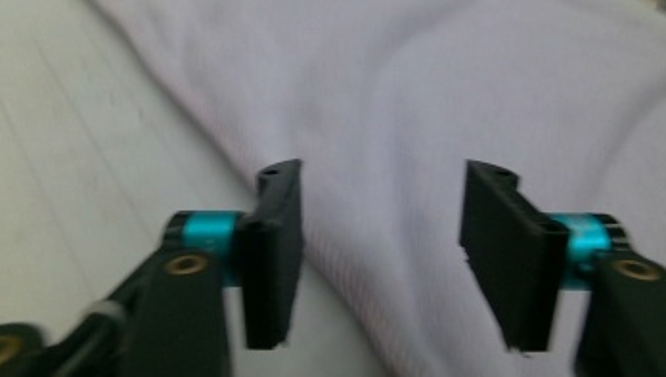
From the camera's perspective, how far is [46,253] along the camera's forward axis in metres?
0.119

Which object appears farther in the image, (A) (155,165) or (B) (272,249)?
(A) (155,165)

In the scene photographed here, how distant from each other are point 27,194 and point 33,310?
40mm

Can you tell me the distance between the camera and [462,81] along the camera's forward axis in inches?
8.71

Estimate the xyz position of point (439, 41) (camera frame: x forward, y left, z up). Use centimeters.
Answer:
(24.4, -6.4, 8.8)

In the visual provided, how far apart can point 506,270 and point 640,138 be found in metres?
0.204

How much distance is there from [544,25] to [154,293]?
32.1cm

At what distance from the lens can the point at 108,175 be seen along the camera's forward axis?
14.0 centimetres

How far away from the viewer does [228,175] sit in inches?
5.92

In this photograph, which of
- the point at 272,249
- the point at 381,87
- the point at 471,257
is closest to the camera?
the point at 272,249

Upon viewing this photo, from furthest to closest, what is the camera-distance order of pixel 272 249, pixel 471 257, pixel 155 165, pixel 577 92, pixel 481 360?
pixel 577 92, pixel 155 165, pixel 481 360, pixel 471 257, pixel 272 249

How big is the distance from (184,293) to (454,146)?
5.94 inches

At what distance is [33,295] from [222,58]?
12.2cm

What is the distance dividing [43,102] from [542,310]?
17.3cm

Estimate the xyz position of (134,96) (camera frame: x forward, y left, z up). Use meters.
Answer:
(0.165, 0.078, 0.036)

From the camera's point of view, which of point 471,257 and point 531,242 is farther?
point 471,257

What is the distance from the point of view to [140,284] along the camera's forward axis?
0.067 meters

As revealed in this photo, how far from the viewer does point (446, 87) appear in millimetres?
215

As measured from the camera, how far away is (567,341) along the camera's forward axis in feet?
0.399

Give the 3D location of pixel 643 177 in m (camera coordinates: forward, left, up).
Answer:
(0.202, -0.156, 0.006)

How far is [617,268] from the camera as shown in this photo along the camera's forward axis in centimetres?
6.6

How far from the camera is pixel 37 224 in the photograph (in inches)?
4.89
